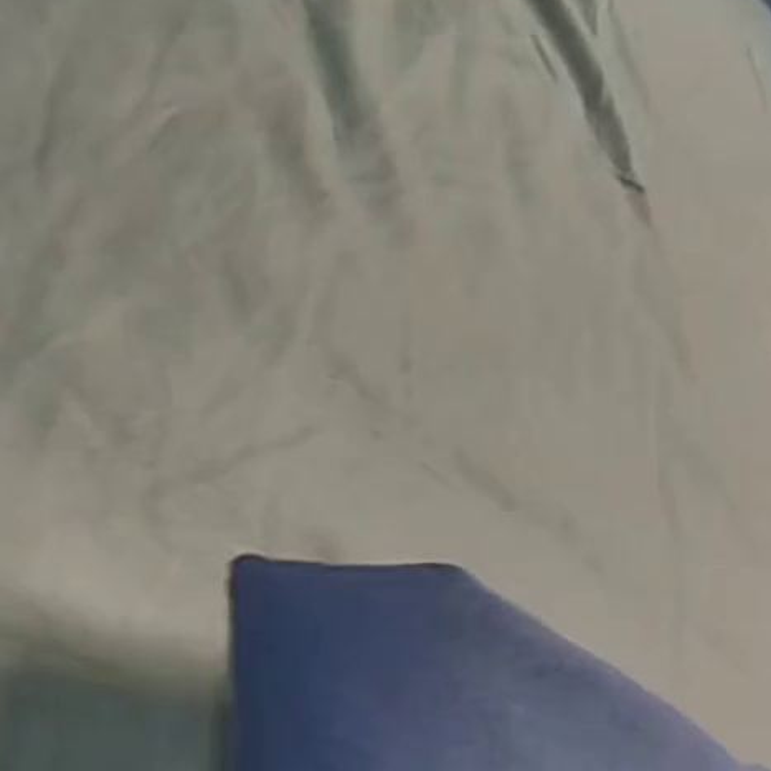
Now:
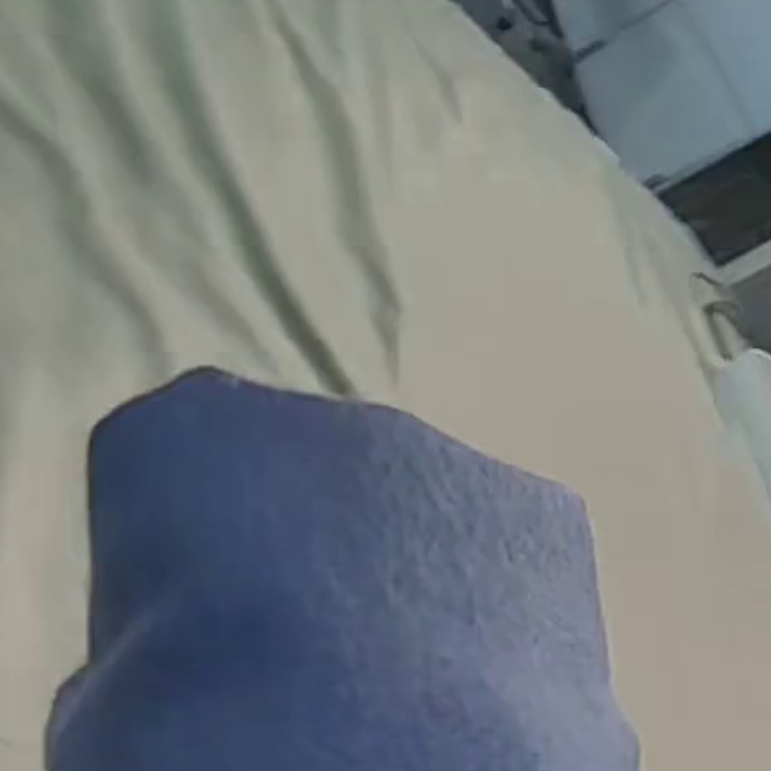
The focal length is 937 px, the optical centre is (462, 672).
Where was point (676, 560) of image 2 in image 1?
out of view
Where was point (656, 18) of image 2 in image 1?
out of view
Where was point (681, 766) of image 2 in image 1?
out of view
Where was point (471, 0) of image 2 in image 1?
out of view
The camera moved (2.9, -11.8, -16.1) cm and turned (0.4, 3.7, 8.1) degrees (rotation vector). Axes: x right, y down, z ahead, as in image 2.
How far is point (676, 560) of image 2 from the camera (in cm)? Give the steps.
Match in image 1: out of view, so can't triangulate
Depth by eye ≈ 73.3 cm
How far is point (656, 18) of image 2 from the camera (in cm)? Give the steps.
Match in image 1: out of view, so can't triangulate
Depth by eye ≈ 306.3 cm
